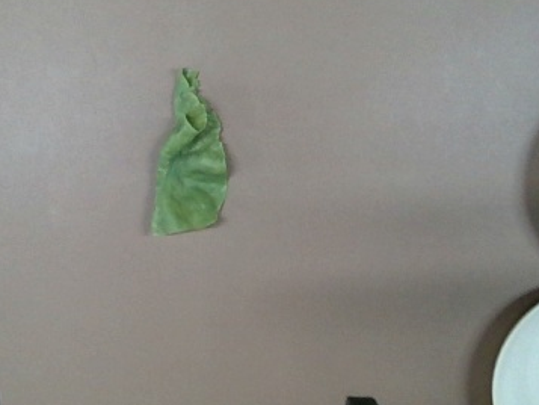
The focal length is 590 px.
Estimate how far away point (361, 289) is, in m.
0.55
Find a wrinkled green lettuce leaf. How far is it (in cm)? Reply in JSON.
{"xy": [194, 171], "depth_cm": 53.3}
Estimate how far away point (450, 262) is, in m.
0.55
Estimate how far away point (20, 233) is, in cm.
54.8
